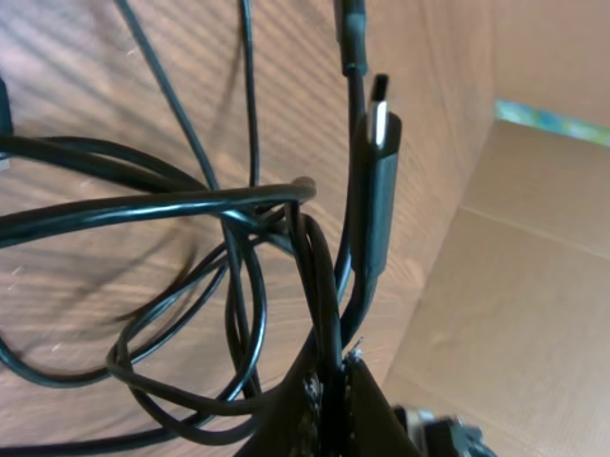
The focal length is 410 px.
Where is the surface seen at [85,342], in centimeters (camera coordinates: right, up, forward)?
(-10.4, -5.4, 20.5)

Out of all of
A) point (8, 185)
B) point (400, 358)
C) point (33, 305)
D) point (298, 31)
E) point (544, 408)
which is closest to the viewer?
point (8, 185)

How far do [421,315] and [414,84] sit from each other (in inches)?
22.41

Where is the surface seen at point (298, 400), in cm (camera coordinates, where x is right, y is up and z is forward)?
(-0.1, -2.9, 6.9)

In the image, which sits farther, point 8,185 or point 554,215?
point 554,215

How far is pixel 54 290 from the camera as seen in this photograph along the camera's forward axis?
0.182 m

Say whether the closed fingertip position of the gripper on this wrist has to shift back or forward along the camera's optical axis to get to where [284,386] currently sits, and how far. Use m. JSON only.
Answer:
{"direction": "back", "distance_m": 0.019}

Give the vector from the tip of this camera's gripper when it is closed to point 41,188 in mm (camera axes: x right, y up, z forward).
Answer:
(-105, 49, 67)

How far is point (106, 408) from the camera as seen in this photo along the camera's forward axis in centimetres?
23.2

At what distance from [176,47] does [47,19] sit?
52 mm

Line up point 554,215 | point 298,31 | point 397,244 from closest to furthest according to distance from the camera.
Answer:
point 298,31 < point 397,244 < point 554,215

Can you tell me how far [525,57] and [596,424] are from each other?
65.4 cm

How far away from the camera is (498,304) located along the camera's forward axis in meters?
0.800

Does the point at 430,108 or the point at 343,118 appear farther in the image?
the point at 430,108

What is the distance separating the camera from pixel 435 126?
533mm

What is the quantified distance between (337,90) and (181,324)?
0.641ft

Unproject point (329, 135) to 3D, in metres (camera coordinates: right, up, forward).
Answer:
(0.020, 0.073, 0.322)

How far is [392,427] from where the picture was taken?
0.200ft

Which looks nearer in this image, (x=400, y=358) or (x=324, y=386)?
(x=324, y=386)

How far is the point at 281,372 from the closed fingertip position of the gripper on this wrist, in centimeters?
33.1

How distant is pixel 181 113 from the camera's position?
0.202 metres

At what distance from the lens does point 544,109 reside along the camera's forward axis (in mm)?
781

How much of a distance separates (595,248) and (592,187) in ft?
0.400

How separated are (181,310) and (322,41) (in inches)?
7.59

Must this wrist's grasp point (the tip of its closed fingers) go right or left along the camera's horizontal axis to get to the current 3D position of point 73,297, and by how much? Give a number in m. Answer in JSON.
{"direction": "left", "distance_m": 0.109}

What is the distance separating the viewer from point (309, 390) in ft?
0.240

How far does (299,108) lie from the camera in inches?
10.87
